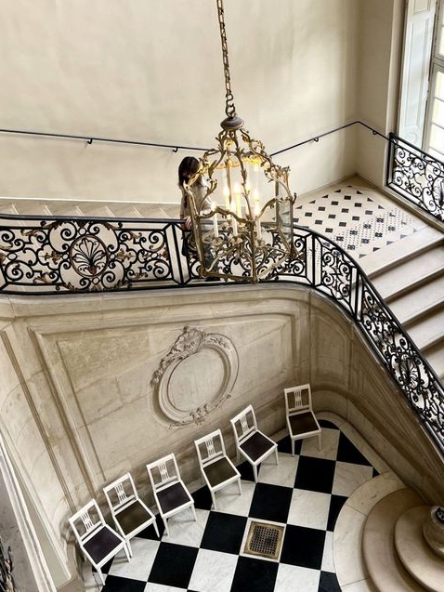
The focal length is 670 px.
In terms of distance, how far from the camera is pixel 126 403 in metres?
6.82

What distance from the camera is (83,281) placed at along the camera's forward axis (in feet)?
18.9

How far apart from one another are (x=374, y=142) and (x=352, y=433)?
3586 mm

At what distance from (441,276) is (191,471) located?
361 centimetres

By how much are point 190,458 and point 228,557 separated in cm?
115

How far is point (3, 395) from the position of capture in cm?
567

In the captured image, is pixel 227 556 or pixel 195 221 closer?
pixel 195 221

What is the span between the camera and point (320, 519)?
7.15 m

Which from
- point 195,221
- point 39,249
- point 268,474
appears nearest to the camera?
point 195,221

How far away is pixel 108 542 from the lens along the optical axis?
22.7ft

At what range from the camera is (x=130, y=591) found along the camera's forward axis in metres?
6.88

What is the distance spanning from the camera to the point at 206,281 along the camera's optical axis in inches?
245

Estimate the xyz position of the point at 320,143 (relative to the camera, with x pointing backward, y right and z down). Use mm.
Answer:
(-8281, 1251, -1928)

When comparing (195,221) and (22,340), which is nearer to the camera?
(195,221)

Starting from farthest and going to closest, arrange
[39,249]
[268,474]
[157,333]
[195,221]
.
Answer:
[268,474], [157,333], [39,249], [195,221]

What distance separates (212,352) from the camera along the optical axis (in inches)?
273

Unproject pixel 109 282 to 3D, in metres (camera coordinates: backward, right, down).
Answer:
(-5.90, -0.98, -0.13)

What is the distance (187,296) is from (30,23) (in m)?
2.81

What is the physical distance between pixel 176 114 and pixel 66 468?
374cm

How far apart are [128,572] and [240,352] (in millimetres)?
2441

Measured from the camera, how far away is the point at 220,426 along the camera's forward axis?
7758 mm

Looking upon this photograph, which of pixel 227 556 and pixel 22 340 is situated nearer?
pixel 22 340

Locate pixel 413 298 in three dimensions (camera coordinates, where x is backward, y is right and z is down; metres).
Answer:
(-7.37, 2.14, 0.03)
